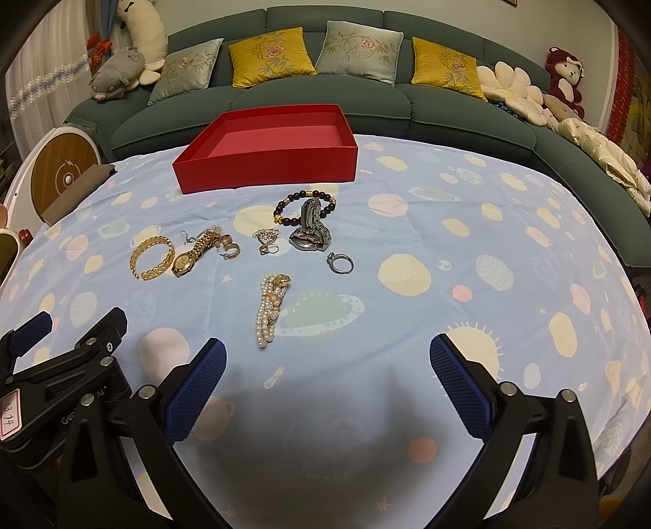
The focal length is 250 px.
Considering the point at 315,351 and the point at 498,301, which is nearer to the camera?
the point at 315,351

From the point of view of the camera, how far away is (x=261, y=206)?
277 millimetres

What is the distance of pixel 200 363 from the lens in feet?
0.279

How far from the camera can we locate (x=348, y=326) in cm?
18.3

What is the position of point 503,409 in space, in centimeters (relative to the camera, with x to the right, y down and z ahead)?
(5.6, 4.6, 5.4)

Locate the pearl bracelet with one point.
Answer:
[270, 307]

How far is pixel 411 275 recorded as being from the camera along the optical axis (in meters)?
0.214

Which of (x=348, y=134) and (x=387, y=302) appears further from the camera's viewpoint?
(x=348, y=134)

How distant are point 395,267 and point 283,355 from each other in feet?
0.406

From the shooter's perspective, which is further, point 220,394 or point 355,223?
point 355,223

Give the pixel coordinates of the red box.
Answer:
[268,150]

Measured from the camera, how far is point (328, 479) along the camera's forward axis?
0.362 feet

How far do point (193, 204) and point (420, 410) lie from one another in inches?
12.90

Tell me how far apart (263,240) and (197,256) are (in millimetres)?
69

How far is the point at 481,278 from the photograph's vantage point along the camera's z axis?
212 millimetres

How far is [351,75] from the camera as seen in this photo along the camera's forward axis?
3.285 feet

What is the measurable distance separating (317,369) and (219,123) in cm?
46.8

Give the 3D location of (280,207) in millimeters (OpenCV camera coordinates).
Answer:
(-49, -62, 270)

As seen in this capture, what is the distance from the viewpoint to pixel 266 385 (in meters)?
0.152
